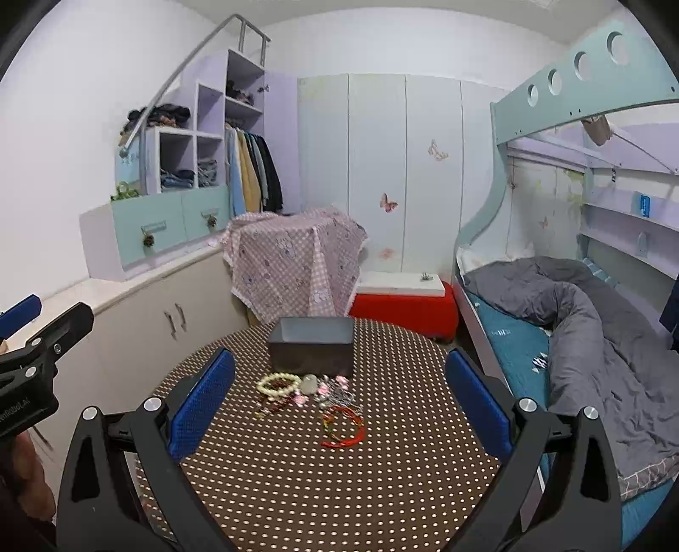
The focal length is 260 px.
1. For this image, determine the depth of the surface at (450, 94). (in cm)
135.6 centimetres.
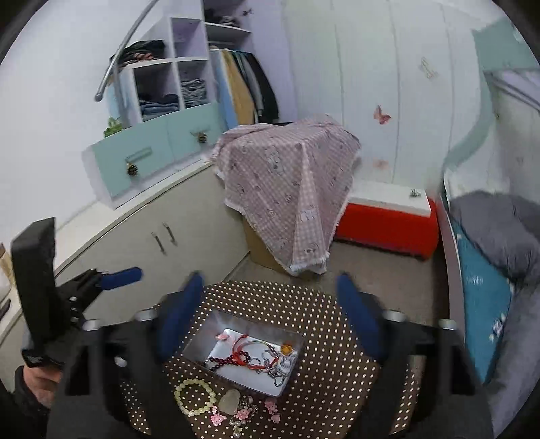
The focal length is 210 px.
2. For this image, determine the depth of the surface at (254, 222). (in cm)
114.2 centimetres.
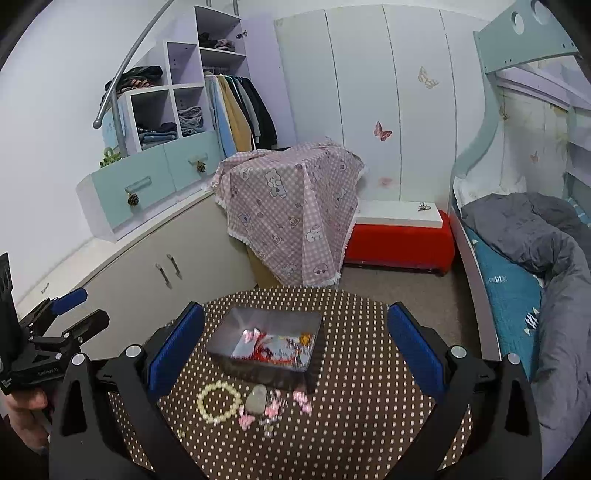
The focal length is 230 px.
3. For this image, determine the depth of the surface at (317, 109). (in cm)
137.8 centimetres.
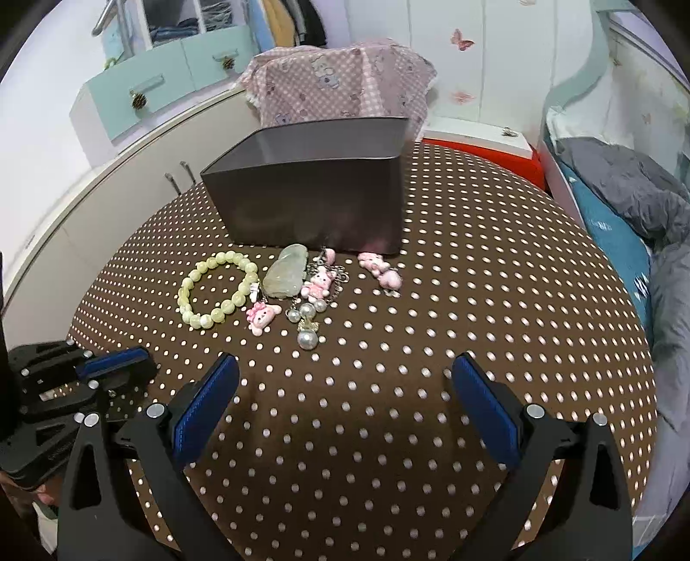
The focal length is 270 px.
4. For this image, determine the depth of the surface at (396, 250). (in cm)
17.4 centimetres.
